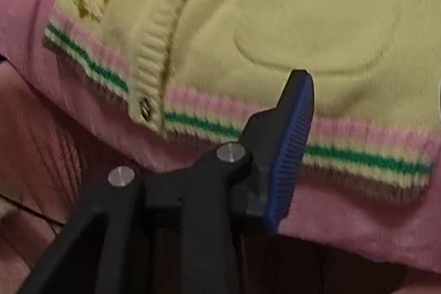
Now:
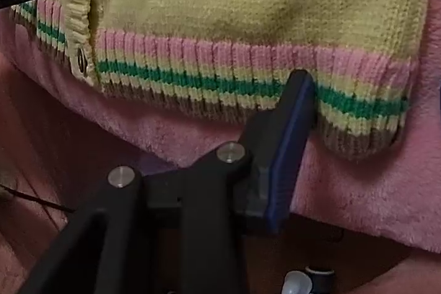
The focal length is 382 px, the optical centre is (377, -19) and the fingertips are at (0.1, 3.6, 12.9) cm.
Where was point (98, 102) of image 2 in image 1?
[144, 141]
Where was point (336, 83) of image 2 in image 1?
[386, 151]
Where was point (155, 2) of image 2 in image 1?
[235, 74]
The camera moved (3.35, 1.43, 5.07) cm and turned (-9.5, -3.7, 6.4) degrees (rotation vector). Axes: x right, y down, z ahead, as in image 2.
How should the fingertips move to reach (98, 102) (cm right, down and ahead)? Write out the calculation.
In image 1: (144, 141)
Lens distortion: too large to triangulate
Depth: about 14.2 cm
Right of the camera: about -13.6 cm
Down from the camera: about 5.9 cm
Offset = (right, down, depth) - fingertips = (-13.6, 5.9, 14.2) - (0.1, 3.6, 12.9) = (-13.7, 2.3, 1.3) cm
Is that point where the fingertips would close? no
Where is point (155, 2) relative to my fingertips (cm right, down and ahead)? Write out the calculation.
In image 1: (235, 74)
Lens distortion: too large to triangulate
Depth: about 12.8 cm
Right of the camera: about -8.5 cm
Down from the camera: about 0.8 cm
Offset = (right, down, depth) - fingertips = (-8.5, 0.8, 12.8) - (0.1, 3.6, 12.9) = (-8.6, -2.8, -0.1) cm
Is that point where the fingertips would close? no
